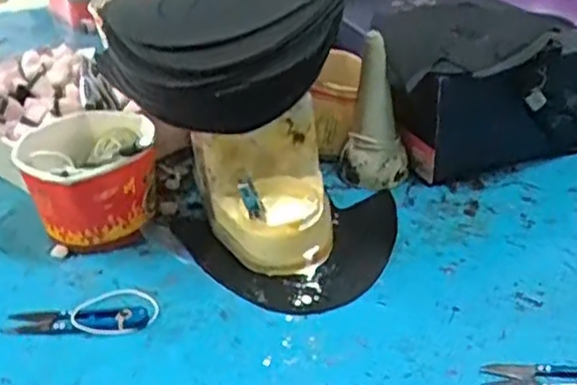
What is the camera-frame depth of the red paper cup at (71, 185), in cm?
62.6
